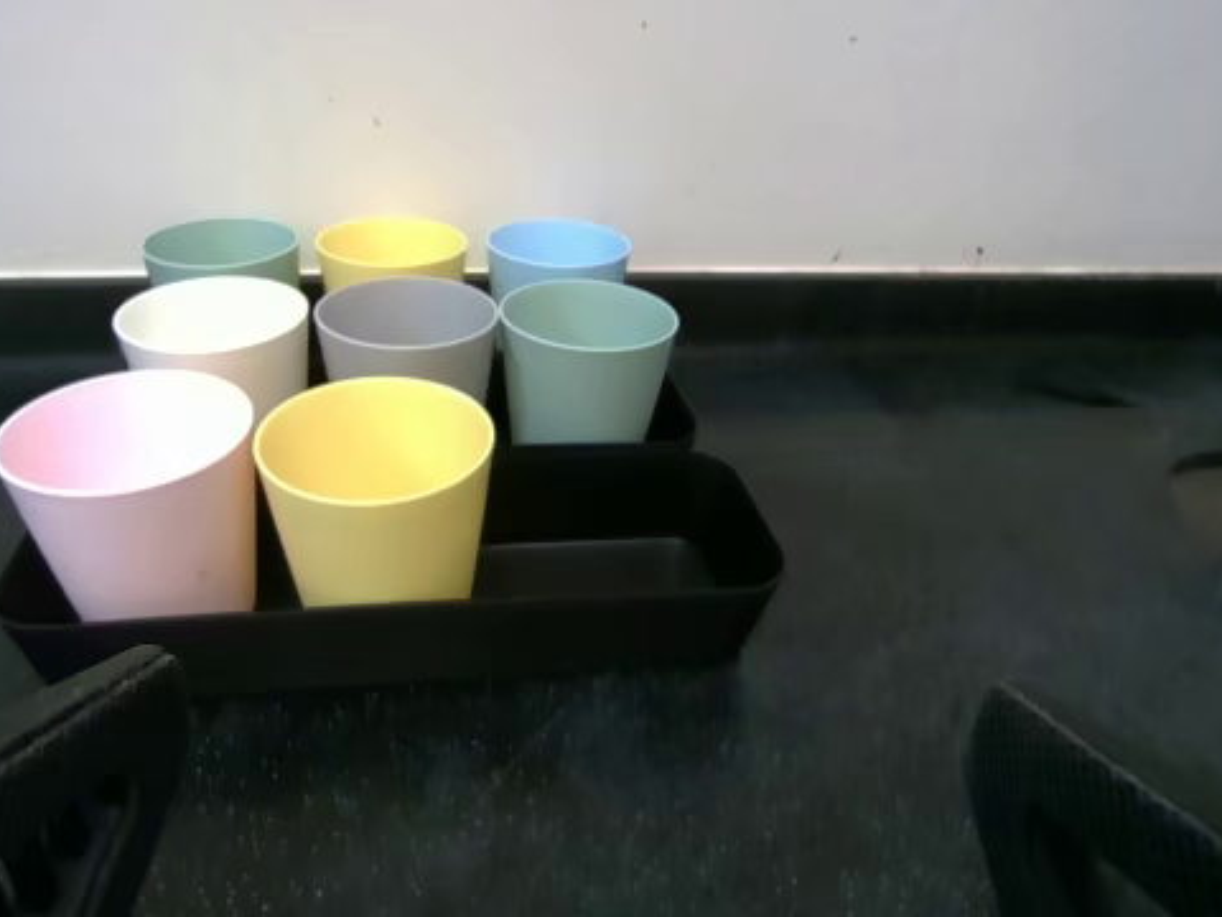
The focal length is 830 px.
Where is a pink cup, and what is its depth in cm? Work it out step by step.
Location: (120, 457)
Edges: (117, 372), (135, 616)
Span in the image = √((135 - 117)² + (616 - 372)²) = 245 px
Actual span ≈ 8.2 cm
Distance = focal length · actual span / span in the image = 830 · 8.2 / 245 = 27.8 cm
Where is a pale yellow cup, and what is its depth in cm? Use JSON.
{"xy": [375, 447], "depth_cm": 29.4}
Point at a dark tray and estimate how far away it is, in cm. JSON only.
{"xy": [630, 556], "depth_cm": 34.6}
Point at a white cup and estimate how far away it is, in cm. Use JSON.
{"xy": [243, 347], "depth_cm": 30.9}
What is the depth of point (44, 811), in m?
0.079
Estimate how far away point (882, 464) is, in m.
0.422
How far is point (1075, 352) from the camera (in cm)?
54.7
